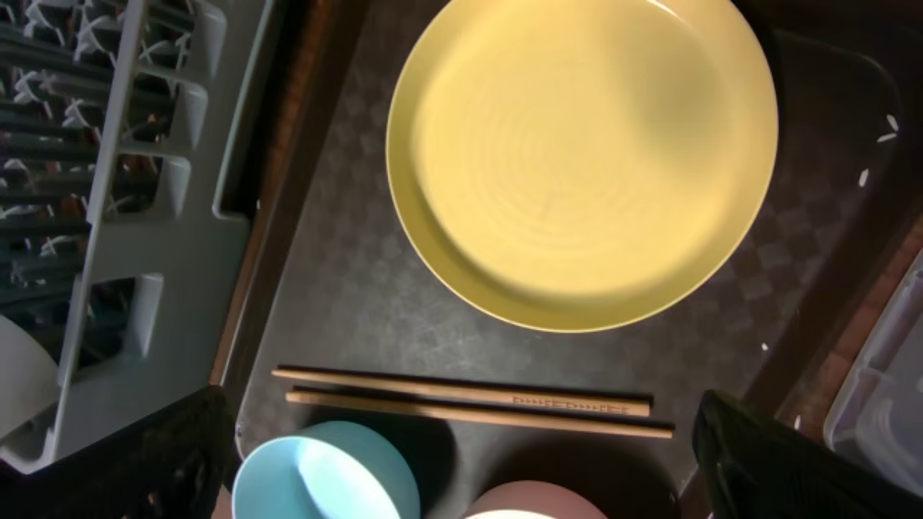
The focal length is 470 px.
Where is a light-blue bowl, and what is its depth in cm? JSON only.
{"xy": [328, 473], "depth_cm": 31.8}
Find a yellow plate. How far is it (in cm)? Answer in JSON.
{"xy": [584, 123], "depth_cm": 24.0}
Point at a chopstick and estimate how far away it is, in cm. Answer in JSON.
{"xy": [558, 401], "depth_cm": 26.3}
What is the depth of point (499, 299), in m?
0.259
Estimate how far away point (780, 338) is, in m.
0.226
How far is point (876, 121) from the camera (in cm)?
20.5
